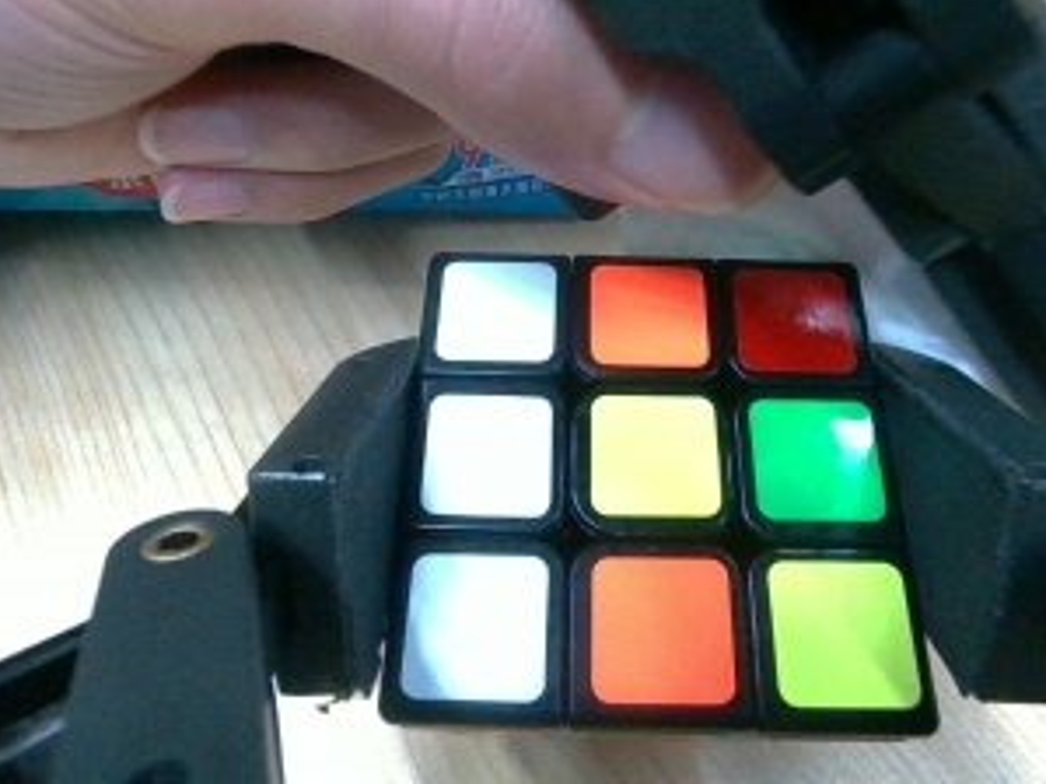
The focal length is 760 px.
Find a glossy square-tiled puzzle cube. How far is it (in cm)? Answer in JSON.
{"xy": [652, 579], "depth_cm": 7.3}
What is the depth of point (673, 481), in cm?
7.7
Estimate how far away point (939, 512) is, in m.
0.07
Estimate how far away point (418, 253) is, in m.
0.20
